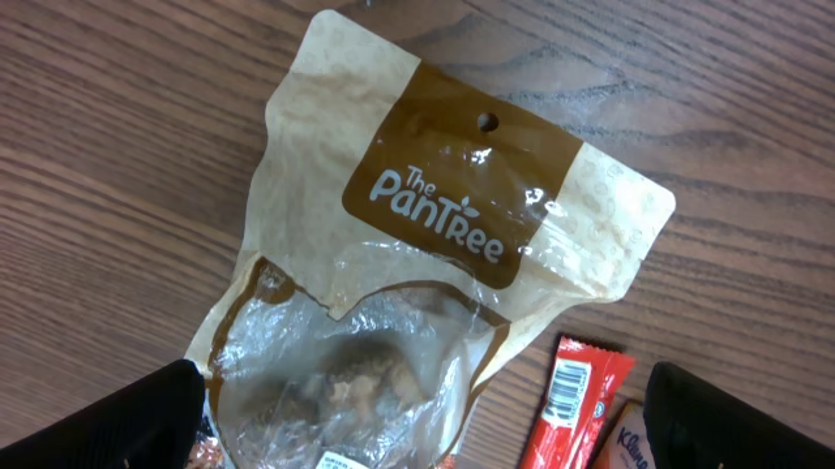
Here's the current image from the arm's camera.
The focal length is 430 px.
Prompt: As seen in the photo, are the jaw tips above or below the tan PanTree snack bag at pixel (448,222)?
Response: below

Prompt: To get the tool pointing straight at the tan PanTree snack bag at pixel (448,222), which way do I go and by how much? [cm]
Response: right: 1.1 centimeters, up: 0.9 centimeters

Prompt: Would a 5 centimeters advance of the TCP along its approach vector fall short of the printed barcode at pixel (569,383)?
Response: yes

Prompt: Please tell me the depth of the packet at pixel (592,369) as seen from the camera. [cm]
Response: about 18.8 centimeters

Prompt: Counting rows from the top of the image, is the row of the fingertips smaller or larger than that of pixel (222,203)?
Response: larger

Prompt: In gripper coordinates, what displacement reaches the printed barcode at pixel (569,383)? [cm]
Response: right: 6.8 centimeters, down: 7.1 centimeters, forward: 7.0 centimeters

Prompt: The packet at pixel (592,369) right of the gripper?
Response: yes

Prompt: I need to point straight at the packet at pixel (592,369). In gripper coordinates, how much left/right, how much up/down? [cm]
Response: right: 7.8 centimeters, down: 6.4 centimeters

